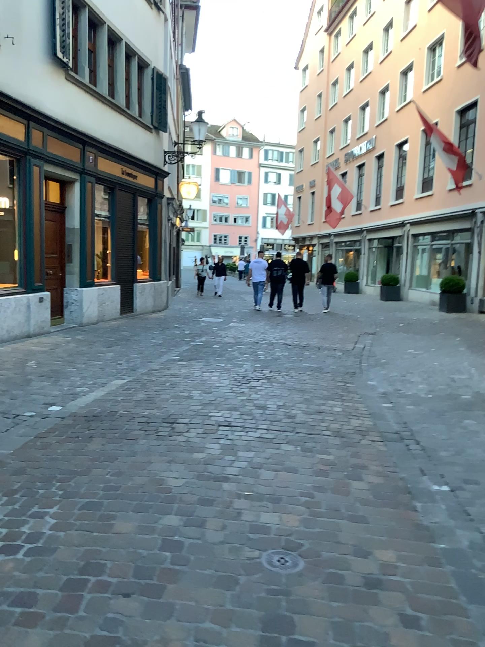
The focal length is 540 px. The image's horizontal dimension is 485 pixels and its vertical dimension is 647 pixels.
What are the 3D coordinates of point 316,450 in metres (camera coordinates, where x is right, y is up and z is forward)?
(0.51, -0.92, 3.71)

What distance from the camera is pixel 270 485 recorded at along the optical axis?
3076mm

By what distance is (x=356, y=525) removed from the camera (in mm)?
2678

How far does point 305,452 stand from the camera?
365 centimetres

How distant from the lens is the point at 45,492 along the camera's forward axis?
9.54 feet

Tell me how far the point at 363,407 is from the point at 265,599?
3.05 m

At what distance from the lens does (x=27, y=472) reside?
10.5 ft

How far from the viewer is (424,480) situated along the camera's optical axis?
3299 mm

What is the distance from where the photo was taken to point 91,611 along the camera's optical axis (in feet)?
6.28

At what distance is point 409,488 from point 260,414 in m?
1.58

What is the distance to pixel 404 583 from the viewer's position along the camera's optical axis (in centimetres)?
221

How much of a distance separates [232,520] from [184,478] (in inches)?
22.7

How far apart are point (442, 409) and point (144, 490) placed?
10.2 feet

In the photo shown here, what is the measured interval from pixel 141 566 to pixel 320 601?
2.41ft

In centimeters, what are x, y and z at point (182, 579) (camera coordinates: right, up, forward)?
(-24, -104, 213)

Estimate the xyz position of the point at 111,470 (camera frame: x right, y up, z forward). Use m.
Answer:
(-0.78, -0.92, 3.22)

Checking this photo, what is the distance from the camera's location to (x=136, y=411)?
14.6ft
